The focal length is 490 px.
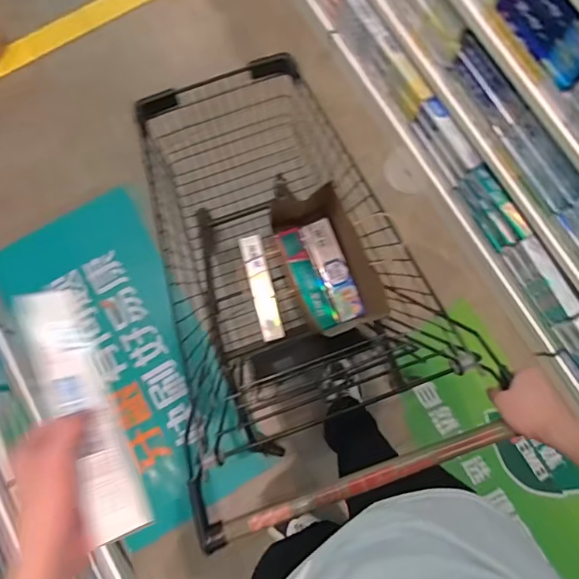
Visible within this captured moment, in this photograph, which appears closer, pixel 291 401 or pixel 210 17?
pixel 291 401

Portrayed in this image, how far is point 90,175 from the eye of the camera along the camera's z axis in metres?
1.703

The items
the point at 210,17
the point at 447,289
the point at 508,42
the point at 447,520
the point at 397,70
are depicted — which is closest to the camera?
the point at 447,520

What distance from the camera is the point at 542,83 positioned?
100.3 centimetres

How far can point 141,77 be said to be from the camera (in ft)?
5.850

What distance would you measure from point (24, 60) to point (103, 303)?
861mm

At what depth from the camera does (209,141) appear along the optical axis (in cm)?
110.9

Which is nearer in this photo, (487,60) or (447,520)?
(447,520)

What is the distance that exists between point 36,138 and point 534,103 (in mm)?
1500

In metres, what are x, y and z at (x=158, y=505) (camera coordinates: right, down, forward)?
(-0.405, 0.668, 1.506)

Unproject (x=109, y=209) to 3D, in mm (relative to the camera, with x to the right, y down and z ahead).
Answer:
(-569, -253, 1543)

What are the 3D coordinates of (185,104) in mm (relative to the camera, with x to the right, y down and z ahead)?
(-199, -355, 935)

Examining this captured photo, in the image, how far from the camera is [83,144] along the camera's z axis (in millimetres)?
1691

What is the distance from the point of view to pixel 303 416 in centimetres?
146.6

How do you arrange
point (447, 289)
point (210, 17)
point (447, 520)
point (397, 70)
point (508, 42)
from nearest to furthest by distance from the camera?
1. point (447, 520)
2. point (508, 42)
3. point (397, 70)
4. point (447, 289)
5. point (210, 17)

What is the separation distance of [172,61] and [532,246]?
4.643 ft

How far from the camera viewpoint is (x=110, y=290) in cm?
158.2

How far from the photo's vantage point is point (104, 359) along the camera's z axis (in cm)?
151.8

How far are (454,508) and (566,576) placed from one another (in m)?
1.150

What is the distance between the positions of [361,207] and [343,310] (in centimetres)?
24.4

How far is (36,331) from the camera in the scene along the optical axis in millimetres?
423

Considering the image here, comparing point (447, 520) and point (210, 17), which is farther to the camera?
point (210, 17)

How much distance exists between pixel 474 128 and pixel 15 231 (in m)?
1.451
